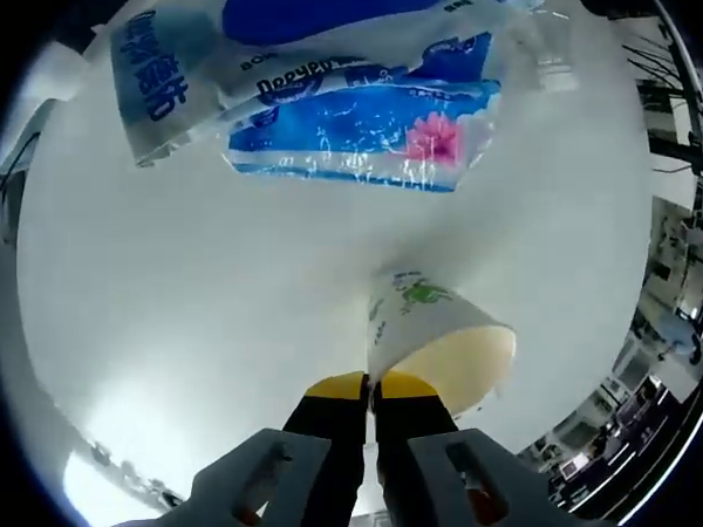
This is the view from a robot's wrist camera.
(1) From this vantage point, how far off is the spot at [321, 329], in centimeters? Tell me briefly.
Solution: The spot at [321, 329] lies at roughly 17.2 cm from the camera.
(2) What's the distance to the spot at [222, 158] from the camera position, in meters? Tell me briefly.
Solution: From the lens, the spot at [222, 158] is about 0.121 m away.
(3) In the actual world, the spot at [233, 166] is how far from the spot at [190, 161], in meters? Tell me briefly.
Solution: The distance of the spot at [233, 166] from the spot at [190, 161] is about 0.033 m.
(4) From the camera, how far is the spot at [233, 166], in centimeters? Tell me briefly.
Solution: The spot at [233, 166] appears at a camera distance of 12.0 cm.
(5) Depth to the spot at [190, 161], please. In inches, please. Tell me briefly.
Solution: The spot at [190, 161] appears at a camera distance of 4.6 in.
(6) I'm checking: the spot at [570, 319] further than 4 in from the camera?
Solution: yes
